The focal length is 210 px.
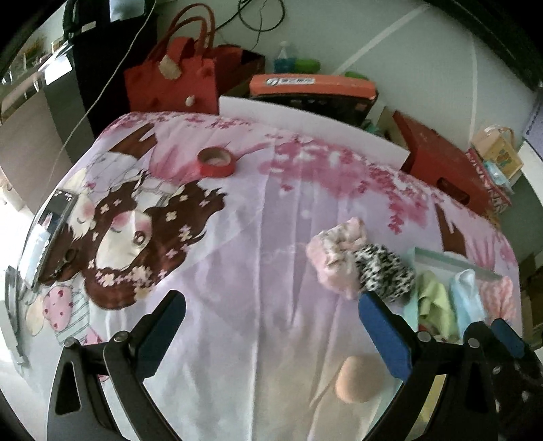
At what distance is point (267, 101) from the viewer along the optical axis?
0.35 meters

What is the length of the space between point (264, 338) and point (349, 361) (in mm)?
86

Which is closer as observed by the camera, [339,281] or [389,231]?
[339,281]

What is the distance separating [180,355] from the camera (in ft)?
0.48

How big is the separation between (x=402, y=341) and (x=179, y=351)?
0.17 metres

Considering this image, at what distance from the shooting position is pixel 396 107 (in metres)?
0.49

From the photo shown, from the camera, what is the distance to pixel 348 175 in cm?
30.5

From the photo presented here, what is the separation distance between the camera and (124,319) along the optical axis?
0.15 meters

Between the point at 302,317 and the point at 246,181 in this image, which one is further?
the point at 246,181

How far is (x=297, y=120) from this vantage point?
1.160 ft

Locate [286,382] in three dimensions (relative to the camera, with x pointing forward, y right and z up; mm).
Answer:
(147, 14, -128)

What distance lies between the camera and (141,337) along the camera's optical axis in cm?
6.4

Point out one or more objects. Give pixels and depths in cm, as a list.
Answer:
- pink scrunchie (336, 251): 19.0 cm
- printed bedsheet (265, 237): 22.3 cm

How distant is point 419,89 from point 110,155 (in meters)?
0.81

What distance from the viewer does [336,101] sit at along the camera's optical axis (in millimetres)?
321

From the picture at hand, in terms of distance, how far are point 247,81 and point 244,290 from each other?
0.52 metres

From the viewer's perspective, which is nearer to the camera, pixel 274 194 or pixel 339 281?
pixel 339 281

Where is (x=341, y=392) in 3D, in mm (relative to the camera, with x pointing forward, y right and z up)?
(142, 65, -146)
